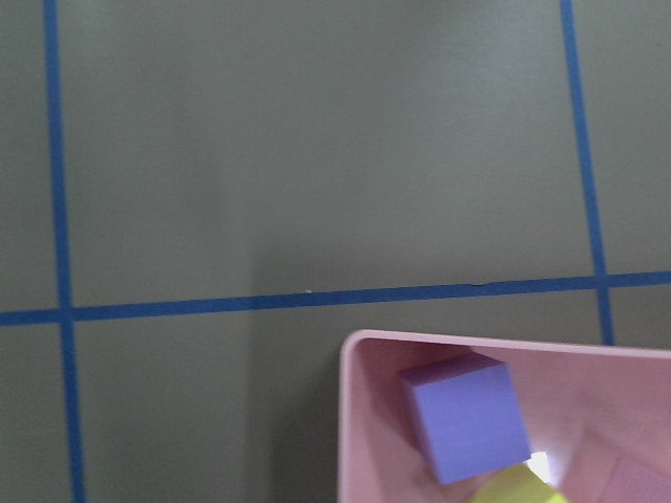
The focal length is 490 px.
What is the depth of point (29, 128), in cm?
36.0
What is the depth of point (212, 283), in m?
0.361
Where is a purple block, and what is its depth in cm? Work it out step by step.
Location: (462, 398)
Edges: (450, 360), (482, 472)
Size in pixels = √((482 - 450)² + (472 - 360)²) = 116 px
Actual size ≈ 7.3 cm
Distance from the camera = focal length × actual size / size in pixels = 490 × 7.3 / 116 = 30.8 cm
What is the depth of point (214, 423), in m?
0.356
